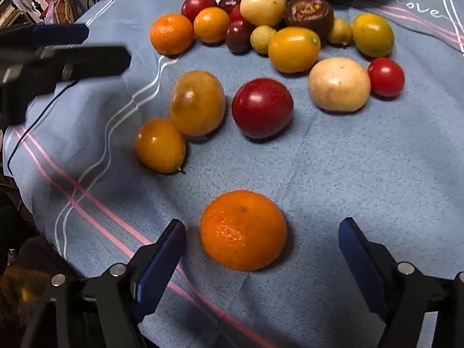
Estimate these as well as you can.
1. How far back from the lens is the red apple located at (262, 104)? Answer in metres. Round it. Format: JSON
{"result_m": 0.13}
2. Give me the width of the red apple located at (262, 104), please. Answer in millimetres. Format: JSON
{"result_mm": 38}
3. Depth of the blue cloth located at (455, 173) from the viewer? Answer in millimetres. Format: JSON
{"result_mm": 127}
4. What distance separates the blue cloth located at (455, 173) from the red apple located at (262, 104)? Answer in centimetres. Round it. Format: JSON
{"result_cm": 15}
